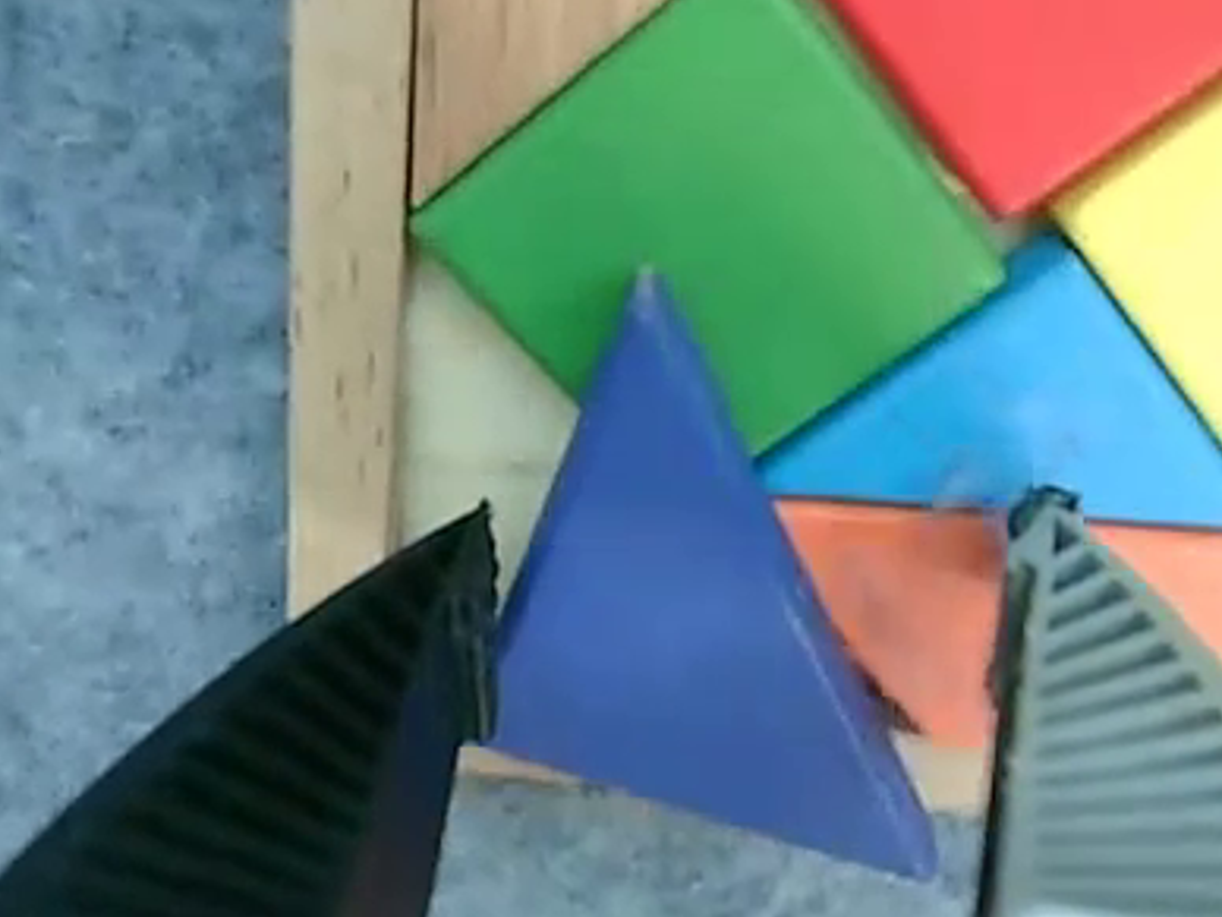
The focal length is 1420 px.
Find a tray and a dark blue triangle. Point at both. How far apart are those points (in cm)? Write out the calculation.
Tray: pixel (354, 61), depth ~ 11.0 cm
Dark blue triangle: pixel (675, 644), depth ~ 11.7 cm
Gap in the image plane ~ 5.3 cm
Depth gap = 11.7 - 11.0 = 0.7 cm
Distance = sqrt(gap in the image plane**2 + depth gap**2) = sqrt(5.3**2 + 0.7**2) = 5.3 cm
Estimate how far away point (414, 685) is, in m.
0.104
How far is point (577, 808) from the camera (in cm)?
15.2
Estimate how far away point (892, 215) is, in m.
0.113
